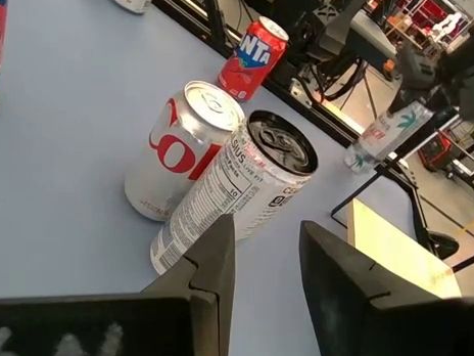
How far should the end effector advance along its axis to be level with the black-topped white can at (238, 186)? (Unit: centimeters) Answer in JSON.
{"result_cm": 9.2}
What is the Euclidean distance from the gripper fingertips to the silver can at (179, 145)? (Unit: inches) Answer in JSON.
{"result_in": 6.3}
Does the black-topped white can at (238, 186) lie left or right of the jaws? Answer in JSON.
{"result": "left"}
